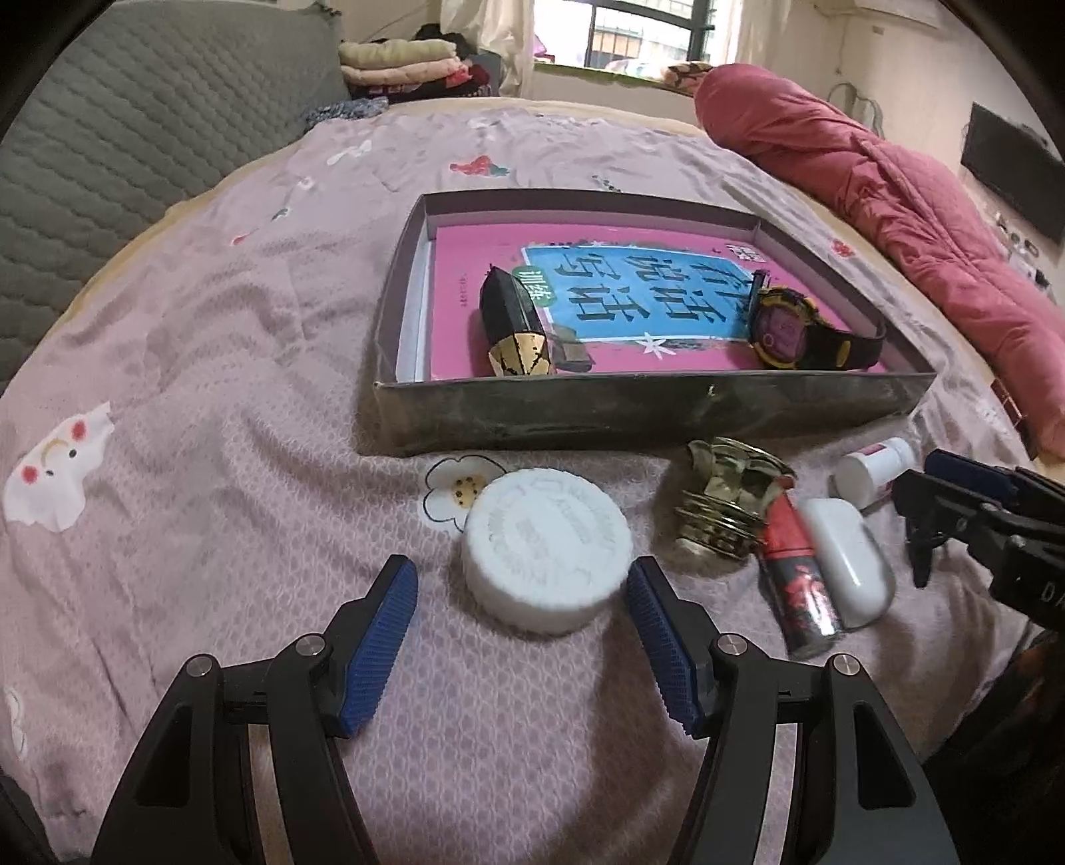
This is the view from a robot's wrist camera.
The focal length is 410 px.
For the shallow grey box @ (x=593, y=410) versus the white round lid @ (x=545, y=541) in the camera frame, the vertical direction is up.
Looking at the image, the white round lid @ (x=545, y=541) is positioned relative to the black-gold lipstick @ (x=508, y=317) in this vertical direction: down.
